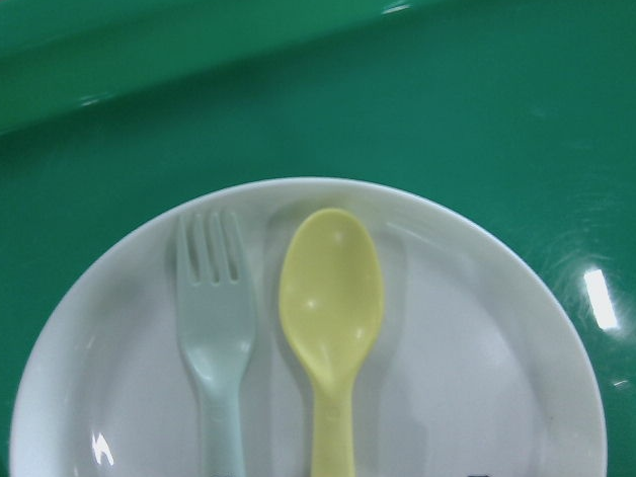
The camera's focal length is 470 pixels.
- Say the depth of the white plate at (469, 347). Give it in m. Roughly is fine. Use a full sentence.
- The camera sees the white plate at (469, 347) at a depth of 0.16 metres.
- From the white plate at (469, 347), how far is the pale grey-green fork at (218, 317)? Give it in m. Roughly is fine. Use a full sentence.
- Measured in 3D, the distance from the white plate at (469, 347) to the pale grey-green fork at (218, 317) is 0.09 metres.
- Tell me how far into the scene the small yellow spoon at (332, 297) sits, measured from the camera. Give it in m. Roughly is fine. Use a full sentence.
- From the viewpoint of this photo, the small yellow spoon at (332, 297) is 0.15 metres away.
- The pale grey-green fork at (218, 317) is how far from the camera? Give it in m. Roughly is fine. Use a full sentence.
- The depth at the pale grey-green fork at (218, 317) is 0.16 metres.
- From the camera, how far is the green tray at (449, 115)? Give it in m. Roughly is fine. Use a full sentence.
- Measured from the camera, the green tray at (449, 115) is 0.16 metres away.
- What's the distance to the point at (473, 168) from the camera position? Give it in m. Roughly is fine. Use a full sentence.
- The point at (473, 168) sits 0.17 metres from the camera.
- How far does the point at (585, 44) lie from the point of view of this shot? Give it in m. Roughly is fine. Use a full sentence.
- In this image, the depth of the point at (585, 44) is roughly 0.16 metres.
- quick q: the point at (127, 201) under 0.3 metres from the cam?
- yep
